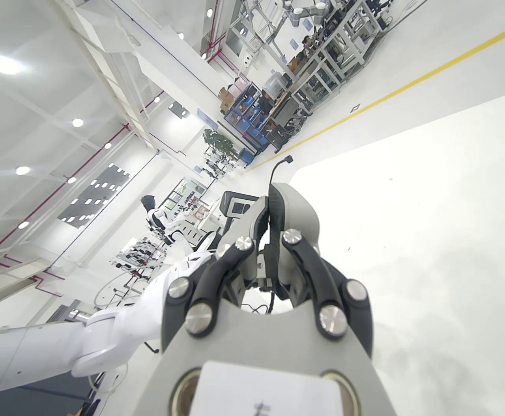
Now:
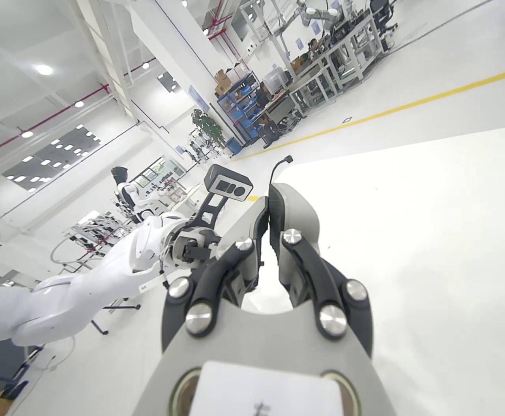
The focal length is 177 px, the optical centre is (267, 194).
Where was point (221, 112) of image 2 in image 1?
[229, 127]
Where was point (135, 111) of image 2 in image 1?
[154, 142]
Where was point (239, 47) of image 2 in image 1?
[236, 62]
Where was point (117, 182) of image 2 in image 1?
[147, 210]
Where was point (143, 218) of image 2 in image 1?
[174, 239]
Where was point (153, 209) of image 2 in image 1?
[182, 229]
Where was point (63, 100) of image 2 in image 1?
[94, 145]
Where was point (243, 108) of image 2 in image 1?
[249, 118]
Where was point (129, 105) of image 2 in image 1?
[148, 138]
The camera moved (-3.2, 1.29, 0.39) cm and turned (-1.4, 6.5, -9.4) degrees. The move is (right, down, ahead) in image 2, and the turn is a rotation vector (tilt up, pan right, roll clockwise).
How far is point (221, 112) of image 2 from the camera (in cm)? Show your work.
Match in image 1: (229, 127)
Lens distortion: small
Corrected for the turn = (229, 127) rotated by (1.4, -6.5, 9.4) degrees = (219, 113)
Parallax in x = 219 - 221 = -2 px, too small to triangulate
Depth: about 443.9 cm
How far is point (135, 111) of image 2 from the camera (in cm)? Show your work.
Match in image 1: (154, 142)
Lens distortion: small
Corrected for the turn = (154, 142) rotated by (1.4, -6.5, 9.4) degrees = (134, 112)
Parallax in x = 134 - 135 = -1 px, too small to triangulate
Depth: about 606.5 cm
